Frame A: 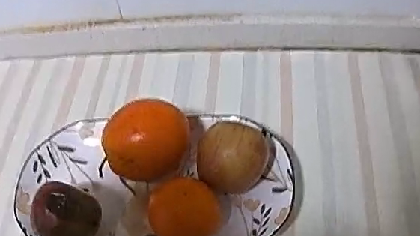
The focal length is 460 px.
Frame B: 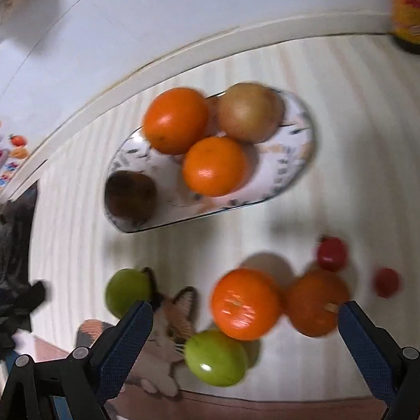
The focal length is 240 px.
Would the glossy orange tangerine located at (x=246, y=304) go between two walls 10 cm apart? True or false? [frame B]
true
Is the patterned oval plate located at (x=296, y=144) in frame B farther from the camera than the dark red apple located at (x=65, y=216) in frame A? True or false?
false
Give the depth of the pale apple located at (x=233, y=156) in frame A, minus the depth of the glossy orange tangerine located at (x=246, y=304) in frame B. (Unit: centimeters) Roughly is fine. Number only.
22
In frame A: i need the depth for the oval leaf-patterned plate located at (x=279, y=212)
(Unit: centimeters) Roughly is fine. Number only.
42
